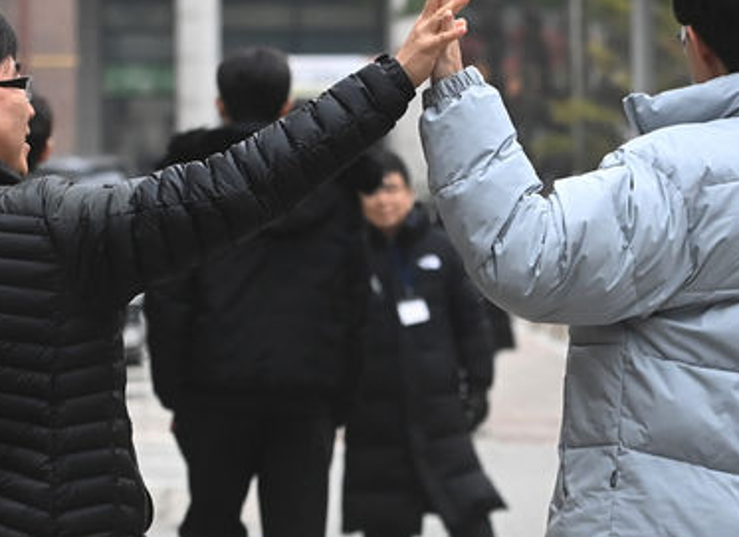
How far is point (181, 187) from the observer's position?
336cm

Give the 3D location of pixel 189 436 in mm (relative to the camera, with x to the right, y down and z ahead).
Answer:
(-451, 422, 6074)

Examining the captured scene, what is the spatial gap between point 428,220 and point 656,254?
4877mm

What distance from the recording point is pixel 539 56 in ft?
135

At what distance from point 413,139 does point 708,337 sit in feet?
87.8

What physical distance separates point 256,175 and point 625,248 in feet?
1.71

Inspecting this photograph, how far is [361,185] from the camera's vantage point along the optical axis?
6189 mm

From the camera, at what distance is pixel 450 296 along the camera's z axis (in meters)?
8.04

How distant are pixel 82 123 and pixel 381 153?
6031cm

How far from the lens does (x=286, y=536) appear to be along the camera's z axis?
19.8 ft

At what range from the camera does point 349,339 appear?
20.1ft

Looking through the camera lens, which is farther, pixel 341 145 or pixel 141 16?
pixel 141 16

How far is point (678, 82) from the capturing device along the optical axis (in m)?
24.8

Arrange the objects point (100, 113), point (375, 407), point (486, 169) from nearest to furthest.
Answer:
1. point (486, 169)
2. point (375, 407)
3. point (100, 113)

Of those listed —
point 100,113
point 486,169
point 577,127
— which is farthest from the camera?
point 100,113

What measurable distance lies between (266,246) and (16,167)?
244 centimetres

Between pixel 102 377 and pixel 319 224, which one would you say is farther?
pixel 319 224

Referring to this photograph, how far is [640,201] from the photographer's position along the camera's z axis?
3.24 metres

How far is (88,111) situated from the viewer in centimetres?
6856

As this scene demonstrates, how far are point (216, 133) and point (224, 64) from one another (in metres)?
0.25

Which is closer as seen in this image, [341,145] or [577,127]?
[341,145]

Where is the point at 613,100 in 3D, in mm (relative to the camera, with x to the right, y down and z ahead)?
(3065, -2117, 30570)

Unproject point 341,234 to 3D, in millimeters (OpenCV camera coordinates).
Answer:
(-70, -85, 6123)
